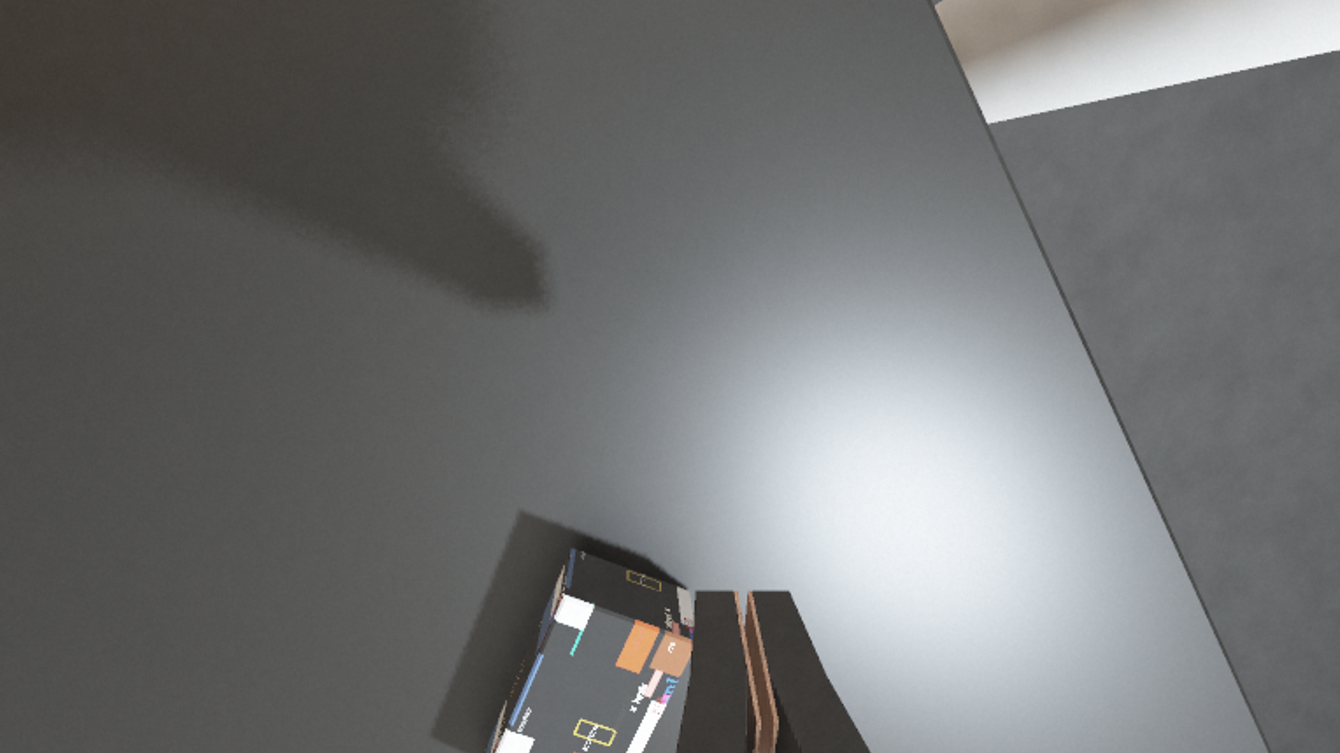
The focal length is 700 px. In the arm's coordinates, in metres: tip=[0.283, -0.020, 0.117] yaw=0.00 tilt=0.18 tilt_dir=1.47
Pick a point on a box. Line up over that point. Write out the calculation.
Box: at (584, 697)
Going straight down, the gripper lands at: (693, 445)
Gap right in the picture ≈ -0.031 m
Gap up in the picture ≈ -0.063 m
Picture right, in the arm's axes = (cos(yaw), sin(yaw)) = (cos(0.00), sin(0.00)) = (1.000, 0.000)
Picture up, in the arm's axes = (-sin(yaw), cos(yaw)) = (0.000, 1.000)
Move = gap right × picture right + gap up × picture up = -0.031 × (1.000, 0.000) + (-0.063) × (0.000, 1.000) = (-0.031, -0.063) m
Target = tip + move = (0.283, -0.020) + (-0.031, -0.063) = (0.252, -0.083) m
Length of the move = √((-0.031)² + (-0.063)²) = 0.070 m
Lined up before the move (within 0.02 m)? 0.070 ≥ 0.02, so no
